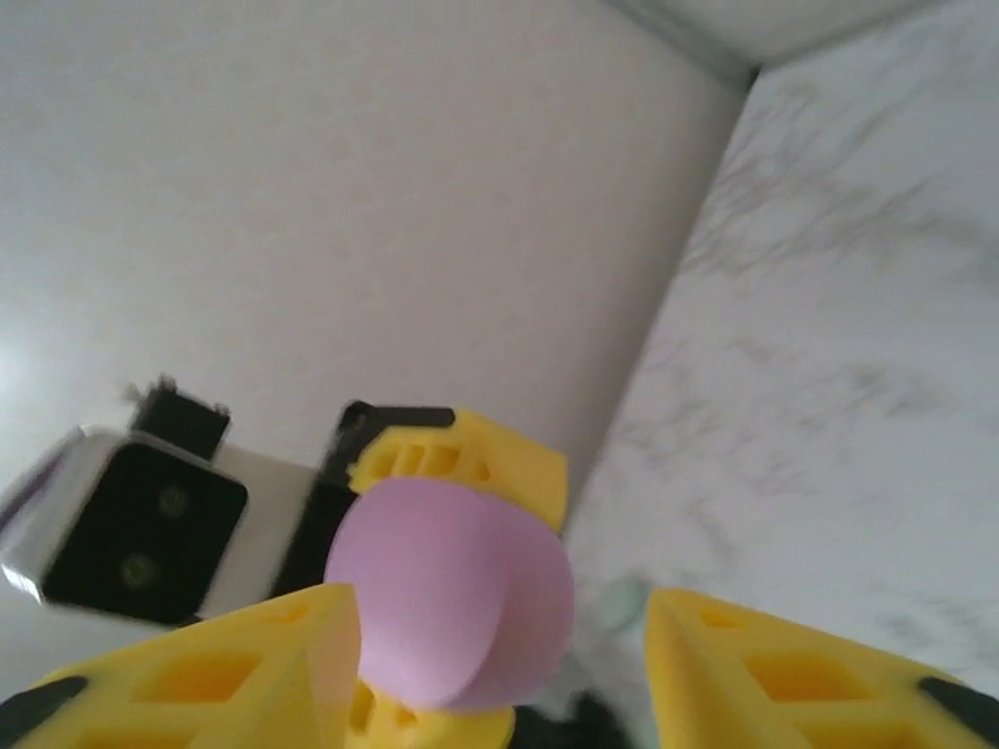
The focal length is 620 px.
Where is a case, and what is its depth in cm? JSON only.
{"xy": [453, 601], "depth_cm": 10.8}
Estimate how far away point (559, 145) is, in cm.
74.5
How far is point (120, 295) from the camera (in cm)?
60.9
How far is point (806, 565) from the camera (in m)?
0.46
